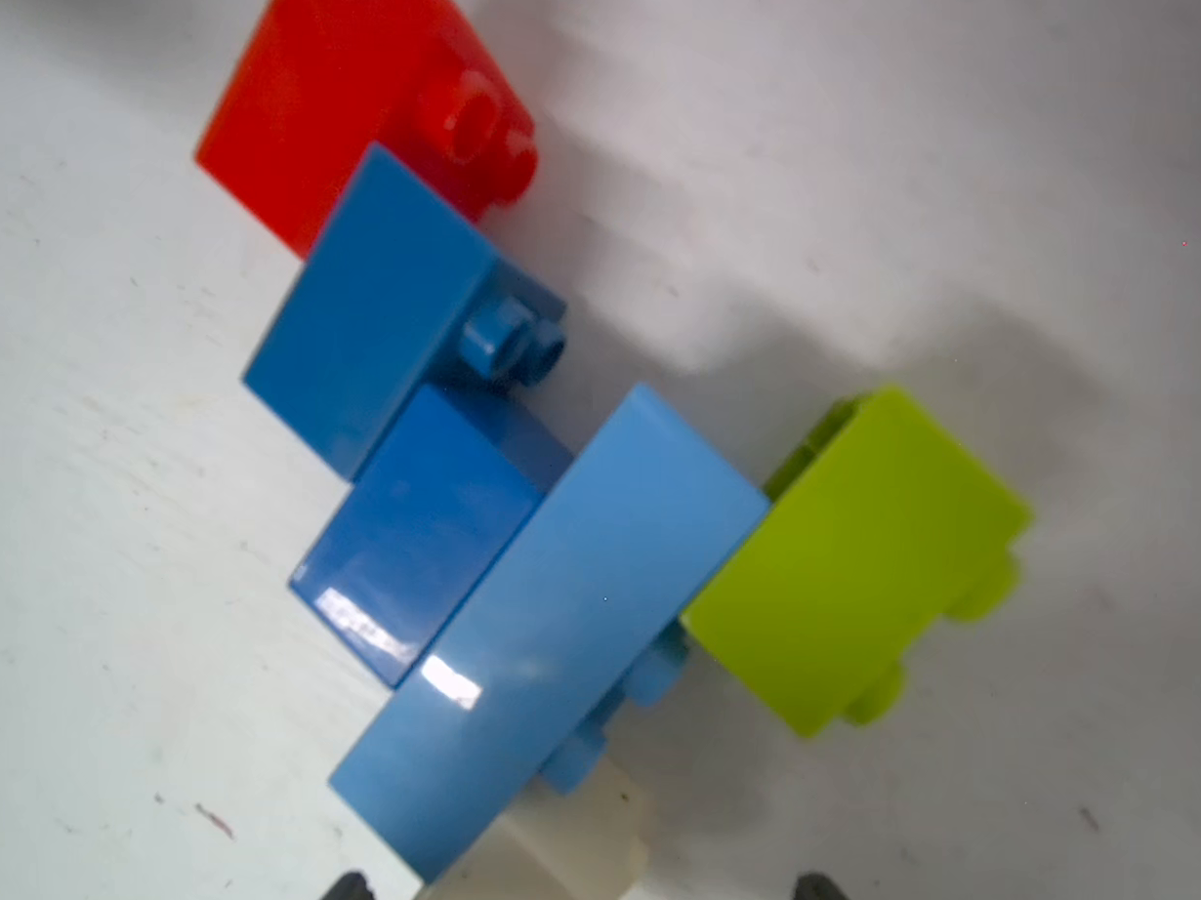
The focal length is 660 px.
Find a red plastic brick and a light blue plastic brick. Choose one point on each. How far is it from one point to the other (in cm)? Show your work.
Red plastic brick: pixel (368, 64), depth ≈ 7.9 cm
Light blue plastic brick: pixel (648, 511), depth ≈ 7.5 cm
Difference in the image plane ≈ 6.0 cm
Depth difference = 7.9 - 7.5 = 0.4 cm
Distance = √(difference in the image plane² + depth difference²) = √(6.0² + 0.4²) = 6.0 cm
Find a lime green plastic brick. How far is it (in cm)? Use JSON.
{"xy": [883, 540], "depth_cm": 7.2}
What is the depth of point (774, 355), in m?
0.095
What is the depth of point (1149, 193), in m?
0.083
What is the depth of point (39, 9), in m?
0.112
